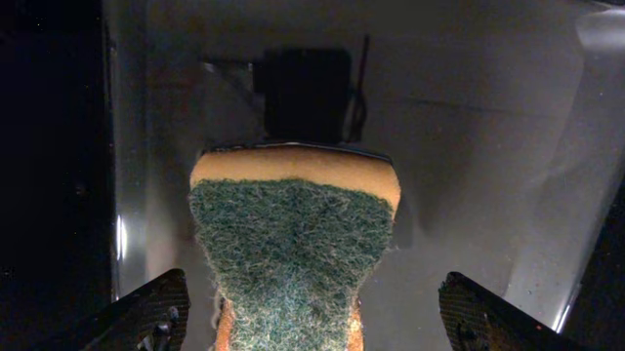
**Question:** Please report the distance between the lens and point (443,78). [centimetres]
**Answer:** 9.6 centimetres.

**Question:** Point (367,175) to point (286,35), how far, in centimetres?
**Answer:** 4.6 centimetres.

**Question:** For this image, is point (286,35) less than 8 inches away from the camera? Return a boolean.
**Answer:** True

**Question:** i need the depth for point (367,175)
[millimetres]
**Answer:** 82 millimetres.

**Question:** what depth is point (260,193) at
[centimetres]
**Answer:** 8.1 centimetres.

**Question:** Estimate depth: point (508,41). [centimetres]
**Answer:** 9.3 centimetres.

